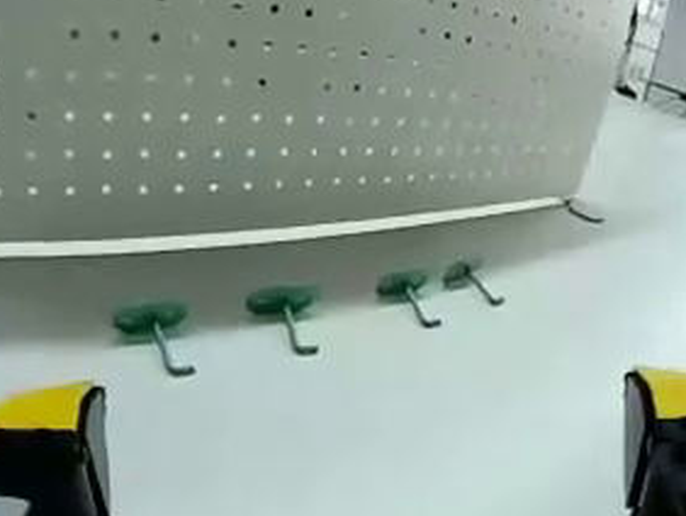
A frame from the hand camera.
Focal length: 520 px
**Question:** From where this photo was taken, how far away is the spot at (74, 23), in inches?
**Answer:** 9.8

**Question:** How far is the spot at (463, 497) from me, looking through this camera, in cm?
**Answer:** 23.5

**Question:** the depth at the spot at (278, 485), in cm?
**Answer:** 22.6

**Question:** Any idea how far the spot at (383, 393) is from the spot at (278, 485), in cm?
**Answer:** 9.0

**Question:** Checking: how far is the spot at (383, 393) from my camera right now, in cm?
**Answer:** 29.4

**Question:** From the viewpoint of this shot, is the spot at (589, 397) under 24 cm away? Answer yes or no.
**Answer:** No

